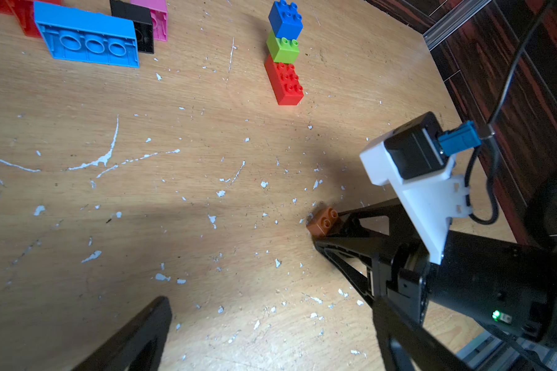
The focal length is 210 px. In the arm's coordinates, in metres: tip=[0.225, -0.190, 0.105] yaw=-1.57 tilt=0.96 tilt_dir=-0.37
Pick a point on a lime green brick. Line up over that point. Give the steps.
Lime green brick: at (283, 48)
Spot straight below the gripper: (213, 293)
Error right in the image ≈ 0.050 m
Error up in the image ≈ 0.260 m
Image right, in the arm's axes = (cos(yaw), sin(yaw)) = (cos(-1.57), sin(-1.57)) = (0.001, -1.000)
Image up, in the arm's axes = (-sin(yaw), cos(yaw)) = (1.000, 0.001)
Move = error right × image right + error up × image up = 0.050 × (0.001, -1.000) + 0.260 × (1.000, 0.001) = (0.260, -0.050) m
Target = tip + move = (0.225, -0.190) + (0.260, -0.050) = (0.485, -0.240) m
Length of the move = √(0.260² + (-0.050)²) = 0.265 m
Already lined up (within 0.02 m)? 0.265 ≥ 0.02, so no
